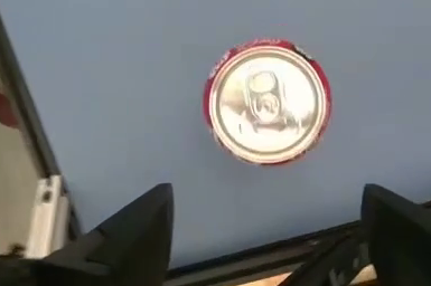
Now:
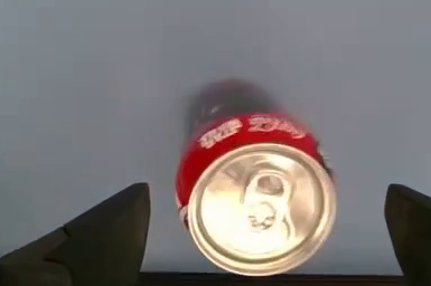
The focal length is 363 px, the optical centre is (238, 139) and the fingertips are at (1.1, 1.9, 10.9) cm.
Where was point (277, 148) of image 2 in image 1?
[258, 54]
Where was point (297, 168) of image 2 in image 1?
[279, 63]
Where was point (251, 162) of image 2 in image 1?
[245, 72]
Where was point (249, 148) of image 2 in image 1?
[238, 62]
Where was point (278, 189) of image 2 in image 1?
[272, 84]
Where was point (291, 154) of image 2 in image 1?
[271, 54]
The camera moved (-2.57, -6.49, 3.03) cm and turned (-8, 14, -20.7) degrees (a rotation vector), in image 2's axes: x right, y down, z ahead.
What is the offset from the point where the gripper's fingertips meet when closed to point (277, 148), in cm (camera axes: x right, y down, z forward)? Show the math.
Match in image 1: (258, 54)
Lens distortion: small
Corrected for the turn = (258, 54) rotated by (8, -14, 20.7) degrees = (209, -4)
Shift in y = -4 - 148 = -152 px
Pixels from centre = -4 - 139 = -143 px
Depth = (focal length * move down - pixels from centre * move ahead) / shift = (363 * (-6.49) - (-143) * 3.03) / (-152) = (-2355.87 - (-433.29)) / (-152) = -1922.58 / (-152) = 12.6 cm
Right of the camera = (x - centre x) * depth / focal length = (277 - 238) * 12.6 / 363 = 1.4 cm
Down from the camera = (y - centre y) * depth / focal length = (148 - 139) * 12.6 / 363 = 0.3 cm
Offset = (right, down, depth) - fingertips = (1.4, 0.3, 12.6) - (1.1, 1.9, 10.9) = (0.3, -1.6, 1.7) cm
Between the fingers? no
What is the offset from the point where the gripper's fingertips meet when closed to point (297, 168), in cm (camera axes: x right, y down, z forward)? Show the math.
Match in image 1: (279, 63)
Lens distortion: small
Corrected for the turn = (279, 63) rotated by (8, -14, 20.7) degrees = (226, 14)
Shift in y = 14 - 168 = -154 px
Pixels from centre = 14 - 139 = -125 px
Depth = (focal length * move down - pixels from centre * move ahead) / shift = (363 * (-6.49) - (-125) * 3.03) / (-154) = (-2355.87 - (-378.75)) / (-154) = -1977.12 / (-154) = 12.8 cm
Right of the camera = (x - centre x) * depth / focal length = (297 - 238) * 12.8 / 363 = 2.1 cm
Down from the camera = (y - centre y) * depth / focal length = (168 - 139) * 12.8 / 363 = 1.0 cm
Offset = (right, down, depth) - fingertips = (2.1, 1.0, 12.8) - (1.1, 1.9, 10.9) = (1.0, -0.9, 1.9) cm
Between the fingers? no
